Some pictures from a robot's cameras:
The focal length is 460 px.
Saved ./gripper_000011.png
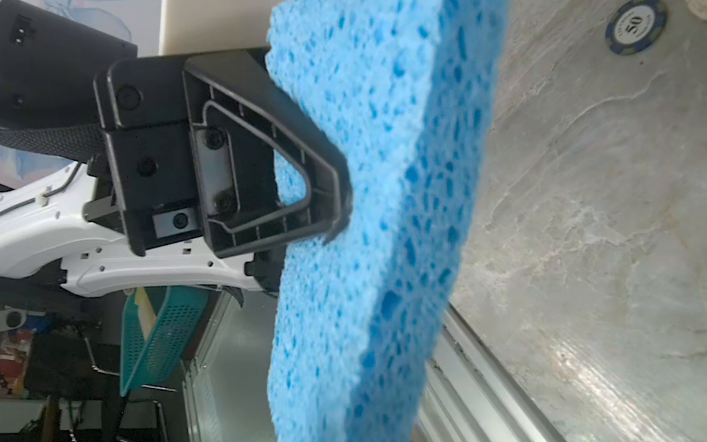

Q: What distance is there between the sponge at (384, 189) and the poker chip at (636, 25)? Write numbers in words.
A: Fourteen inches.
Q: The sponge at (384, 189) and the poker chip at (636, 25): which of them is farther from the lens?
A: The poker chip.
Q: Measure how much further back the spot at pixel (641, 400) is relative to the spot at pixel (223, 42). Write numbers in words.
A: Five inches.
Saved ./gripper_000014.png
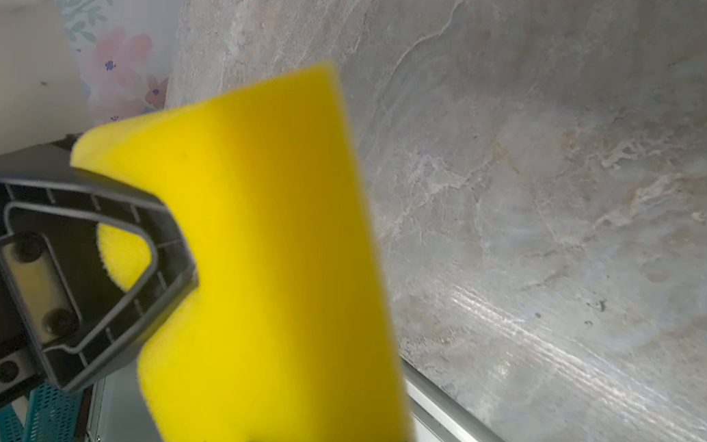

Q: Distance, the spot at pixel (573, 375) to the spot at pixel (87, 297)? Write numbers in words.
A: Ten inches.
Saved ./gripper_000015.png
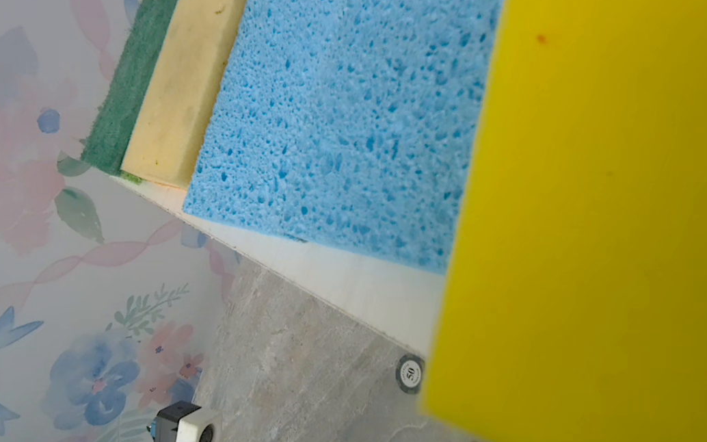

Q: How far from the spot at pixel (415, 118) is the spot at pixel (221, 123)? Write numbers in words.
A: Four inches.
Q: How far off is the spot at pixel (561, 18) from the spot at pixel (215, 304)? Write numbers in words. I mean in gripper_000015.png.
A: Thirty-two inches.
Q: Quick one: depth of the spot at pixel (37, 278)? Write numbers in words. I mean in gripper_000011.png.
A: Sixteen inches.
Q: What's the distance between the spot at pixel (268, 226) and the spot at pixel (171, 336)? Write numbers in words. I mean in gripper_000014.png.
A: Two inches.
